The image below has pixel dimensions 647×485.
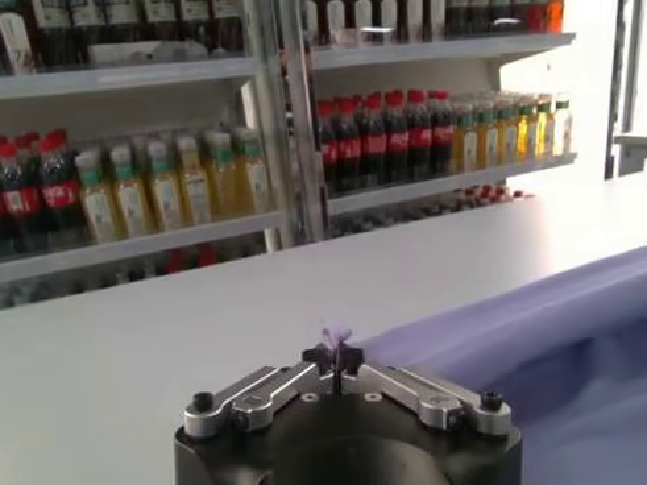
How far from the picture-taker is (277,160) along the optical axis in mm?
1043

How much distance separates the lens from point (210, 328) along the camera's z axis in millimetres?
384

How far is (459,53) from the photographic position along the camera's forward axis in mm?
1195

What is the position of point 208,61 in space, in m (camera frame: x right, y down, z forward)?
(-0.254, -0.399, 0.946)

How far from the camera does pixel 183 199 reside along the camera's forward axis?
1.018 m

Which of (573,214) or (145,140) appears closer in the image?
(573,214)

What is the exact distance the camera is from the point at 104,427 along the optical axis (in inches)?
10.82

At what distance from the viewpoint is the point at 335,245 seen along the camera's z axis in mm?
552

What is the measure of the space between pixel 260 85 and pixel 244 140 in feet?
0.441

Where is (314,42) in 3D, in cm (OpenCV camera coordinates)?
(-2.4, -49.3, 107.1)

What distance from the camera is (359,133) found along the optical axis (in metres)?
1.164

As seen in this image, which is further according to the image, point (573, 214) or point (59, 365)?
point (573, 214)

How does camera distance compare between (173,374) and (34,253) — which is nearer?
(173,374)

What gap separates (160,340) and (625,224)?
0.554 meters

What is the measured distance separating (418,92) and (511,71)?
2.036 feet

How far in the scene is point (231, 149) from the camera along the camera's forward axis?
1.047 metres

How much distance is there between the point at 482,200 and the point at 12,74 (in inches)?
51.78

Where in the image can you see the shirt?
[596, 343]
